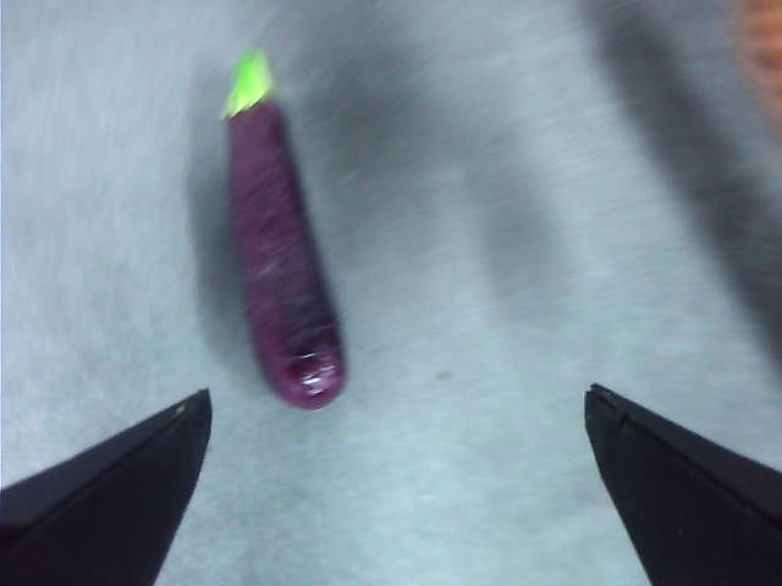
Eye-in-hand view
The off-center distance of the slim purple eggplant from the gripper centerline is 47 millimetres to the left.
